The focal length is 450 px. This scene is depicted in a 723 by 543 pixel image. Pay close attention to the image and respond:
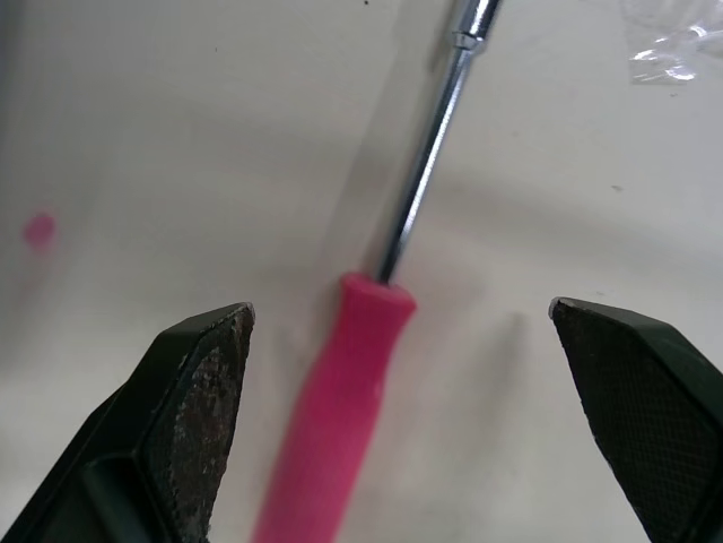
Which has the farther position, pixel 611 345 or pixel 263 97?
pixel 263 97

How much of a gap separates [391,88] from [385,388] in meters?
0.075

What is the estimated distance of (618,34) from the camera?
4.02 inches

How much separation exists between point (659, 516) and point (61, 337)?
136 mm

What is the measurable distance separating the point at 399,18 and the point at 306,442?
0.356 feet

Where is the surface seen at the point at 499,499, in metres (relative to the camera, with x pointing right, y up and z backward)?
(0.038, -0.064, -0.126)

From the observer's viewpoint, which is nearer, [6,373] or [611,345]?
[611,345]

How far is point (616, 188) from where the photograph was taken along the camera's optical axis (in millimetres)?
111

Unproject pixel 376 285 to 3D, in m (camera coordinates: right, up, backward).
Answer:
(0.003, -0.003, -0.113)

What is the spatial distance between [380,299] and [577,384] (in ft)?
0.158

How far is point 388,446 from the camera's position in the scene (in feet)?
0.399

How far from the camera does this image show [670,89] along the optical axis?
0.348ft

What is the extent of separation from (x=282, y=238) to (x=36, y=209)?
6.1cm

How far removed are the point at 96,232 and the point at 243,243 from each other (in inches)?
1.45

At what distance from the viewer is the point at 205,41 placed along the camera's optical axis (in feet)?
0.333

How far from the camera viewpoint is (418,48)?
3.99 inches

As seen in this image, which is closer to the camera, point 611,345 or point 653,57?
point 611,345

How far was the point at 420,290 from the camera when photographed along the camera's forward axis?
4.43 inches

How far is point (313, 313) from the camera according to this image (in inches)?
4.55

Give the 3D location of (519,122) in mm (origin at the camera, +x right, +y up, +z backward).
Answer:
(36, 36, -105)

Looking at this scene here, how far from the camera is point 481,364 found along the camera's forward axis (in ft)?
0.384
